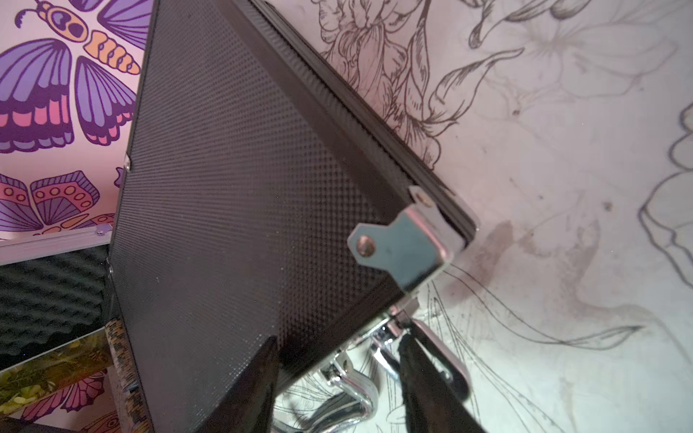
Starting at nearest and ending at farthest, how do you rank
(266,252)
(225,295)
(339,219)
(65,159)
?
1. (339,219)
2. (266,252)
3. (225,295)
4. (65,159)

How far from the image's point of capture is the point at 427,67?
11.5 cm

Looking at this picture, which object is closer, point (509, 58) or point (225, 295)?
point (509, 58)

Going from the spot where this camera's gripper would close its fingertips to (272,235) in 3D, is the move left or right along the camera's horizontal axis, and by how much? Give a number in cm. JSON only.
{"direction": "left", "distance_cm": 2.8}

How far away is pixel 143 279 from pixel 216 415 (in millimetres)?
189

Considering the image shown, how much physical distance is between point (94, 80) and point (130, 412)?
42.5cm

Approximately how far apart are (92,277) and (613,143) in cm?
54.0

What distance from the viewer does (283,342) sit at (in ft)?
0.320

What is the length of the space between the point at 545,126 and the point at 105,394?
105.3 cm

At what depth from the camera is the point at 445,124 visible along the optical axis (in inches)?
4.44

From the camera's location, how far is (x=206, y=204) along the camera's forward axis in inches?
5.04

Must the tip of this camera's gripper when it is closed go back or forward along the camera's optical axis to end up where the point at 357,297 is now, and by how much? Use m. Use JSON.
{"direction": "back", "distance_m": 0.019}

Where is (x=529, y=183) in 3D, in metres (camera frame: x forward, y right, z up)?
(0.096, 0.075, 0.011)

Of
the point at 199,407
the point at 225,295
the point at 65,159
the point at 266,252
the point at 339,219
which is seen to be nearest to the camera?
the point at 339,219

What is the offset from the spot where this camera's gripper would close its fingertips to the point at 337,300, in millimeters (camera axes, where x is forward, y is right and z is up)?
(-15, -1, 23)

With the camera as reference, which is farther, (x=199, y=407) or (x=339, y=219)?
(x=199, y=407)

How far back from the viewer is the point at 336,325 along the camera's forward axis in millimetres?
81

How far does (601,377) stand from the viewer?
0.288 feet

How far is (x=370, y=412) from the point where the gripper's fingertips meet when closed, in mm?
71

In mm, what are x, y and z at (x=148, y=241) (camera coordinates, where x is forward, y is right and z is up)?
(185, -146, -20)

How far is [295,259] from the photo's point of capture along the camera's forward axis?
0.091m

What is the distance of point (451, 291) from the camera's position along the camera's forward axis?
0.116m

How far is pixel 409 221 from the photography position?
2.47 inches

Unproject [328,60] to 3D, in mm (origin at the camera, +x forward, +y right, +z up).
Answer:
(149, -7, 87)

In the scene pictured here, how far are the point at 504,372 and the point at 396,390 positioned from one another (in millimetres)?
59

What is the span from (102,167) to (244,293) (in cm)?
46.0

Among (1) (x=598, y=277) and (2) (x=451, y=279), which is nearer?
(1) (x=598, y=277)
